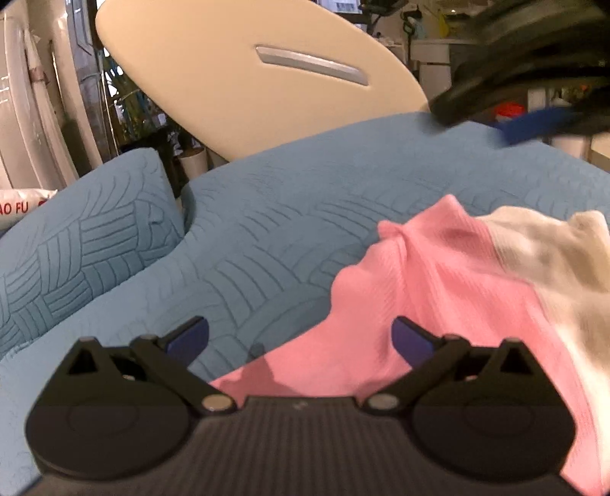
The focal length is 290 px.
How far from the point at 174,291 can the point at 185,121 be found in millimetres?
564

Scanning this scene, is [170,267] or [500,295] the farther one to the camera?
[170,267]

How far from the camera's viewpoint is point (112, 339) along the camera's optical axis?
228mm

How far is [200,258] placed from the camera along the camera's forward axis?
0.304m

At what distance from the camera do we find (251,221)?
341mm

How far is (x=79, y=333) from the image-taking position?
25.5 centimetres

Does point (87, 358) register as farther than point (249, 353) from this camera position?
No

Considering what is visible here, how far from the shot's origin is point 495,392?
0.177ft

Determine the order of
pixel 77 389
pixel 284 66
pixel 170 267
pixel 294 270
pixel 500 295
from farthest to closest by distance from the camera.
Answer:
pixel 284 66
pixel 170 267
pixel 294 270
pixel 500 295
pixel 77 389

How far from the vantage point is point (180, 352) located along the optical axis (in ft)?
0.323

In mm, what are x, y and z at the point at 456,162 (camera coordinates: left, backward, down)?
(-258, -399, -155)

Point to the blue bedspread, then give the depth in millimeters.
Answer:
[289,228], 308 millimeters

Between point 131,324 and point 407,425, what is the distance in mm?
273

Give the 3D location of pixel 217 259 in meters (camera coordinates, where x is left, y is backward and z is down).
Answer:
(0.090, -0.293, 0.003)

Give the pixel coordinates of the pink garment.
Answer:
(419, 298)

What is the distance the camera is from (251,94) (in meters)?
0.662

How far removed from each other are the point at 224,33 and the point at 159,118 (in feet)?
3.519

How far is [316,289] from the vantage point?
22.6cm

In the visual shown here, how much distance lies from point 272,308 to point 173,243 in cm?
21.8
